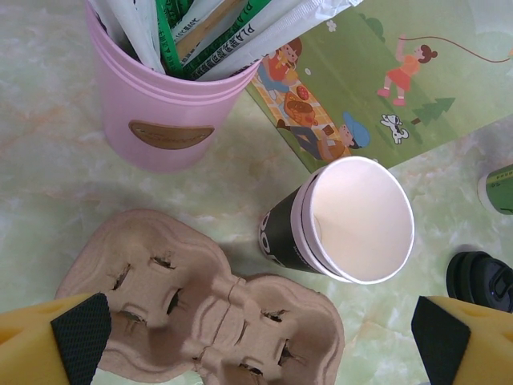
Question: how far is the unlidded paper cup at pixel x=342, y=228 in front of gripper along the direction its pointing
[A] 17.2 centimetres
[B] 35.4 centimetres
Answer: A

Question: Relative to the TCP, is the unlidded paper cup at pixel x=342, y=228 off to the right?
[A] Yes
[B] No
Answer: A

